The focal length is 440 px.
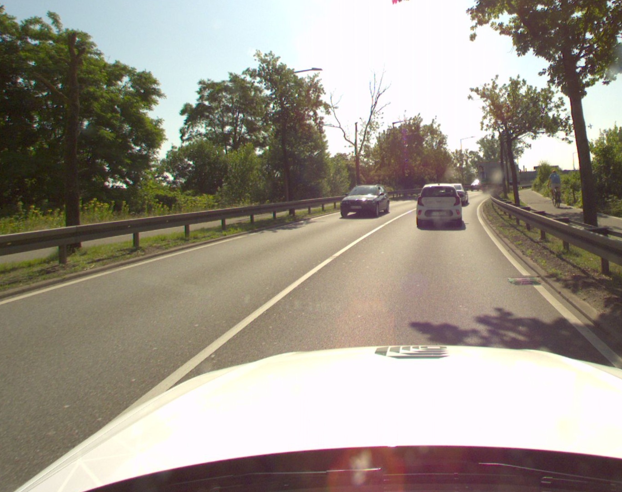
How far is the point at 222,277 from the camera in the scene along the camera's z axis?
25.5ft

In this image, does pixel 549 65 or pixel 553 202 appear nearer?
pixel 549 65

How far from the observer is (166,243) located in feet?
38.8

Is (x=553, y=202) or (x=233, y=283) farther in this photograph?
(x=553, y=202)

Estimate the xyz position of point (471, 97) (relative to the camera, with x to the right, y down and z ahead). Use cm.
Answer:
(673, -610, 1697)

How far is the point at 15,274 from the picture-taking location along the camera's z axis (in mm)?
8771

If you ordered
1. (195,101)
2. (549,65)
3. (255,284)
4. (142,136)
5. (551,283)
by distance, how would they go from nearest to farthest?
(551,283), (255,284), (549,65), (142,136), (195,101)

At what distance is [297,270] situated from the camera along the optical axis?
8100 mm

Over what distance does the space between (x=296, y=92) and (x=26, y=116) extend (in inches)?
578

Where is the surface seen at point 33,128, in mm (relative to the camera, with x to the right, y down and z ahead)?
(-15517, -6965, 28756)

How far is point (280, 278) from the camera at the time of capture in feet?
24.3

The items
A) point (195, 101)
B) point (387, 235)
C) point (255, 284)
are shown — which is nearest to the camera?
point (255, 284)

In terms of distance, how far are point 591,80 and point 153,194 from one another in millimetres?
24567

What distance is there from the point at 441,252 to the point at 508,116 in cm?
1082

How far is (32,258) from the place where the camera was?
38.0ft

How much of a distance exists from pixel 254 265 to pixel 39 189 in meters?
20.6

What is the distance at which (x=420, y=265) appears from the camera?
7853 mm

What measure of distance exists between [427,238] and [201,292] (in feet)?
21.7

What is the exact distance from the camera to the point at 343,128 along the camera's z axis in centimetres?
3199

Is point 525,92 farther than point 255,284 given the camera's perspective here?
Yes

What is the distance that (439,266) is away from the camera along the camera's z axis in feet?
25.2

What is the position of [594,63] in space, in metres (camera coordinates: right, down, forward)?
(6.17, -3.88, 8.17)

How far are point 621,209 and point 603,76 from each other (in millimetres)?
6443
